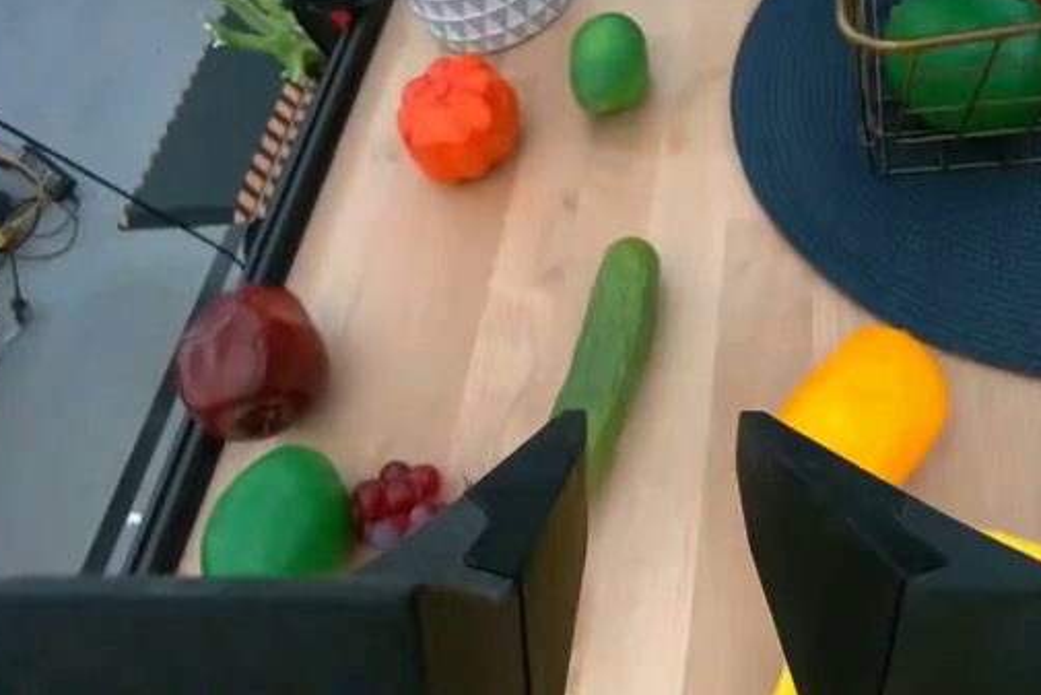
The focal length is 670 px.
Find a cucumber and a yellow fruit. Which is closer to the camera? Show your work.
Cucumber: pixel (611, 345), depth ≈ 32.6 cm
Yellow fruit: pixel (868, 403), depth ≈ 26.6 cm
Compare the depths: 26.6 < 32.6
Closer to the camera: yellow fruit
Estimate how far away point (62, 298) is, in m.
1.92
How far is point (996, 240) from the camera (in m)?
0.33
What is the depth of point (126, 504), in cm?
152.7
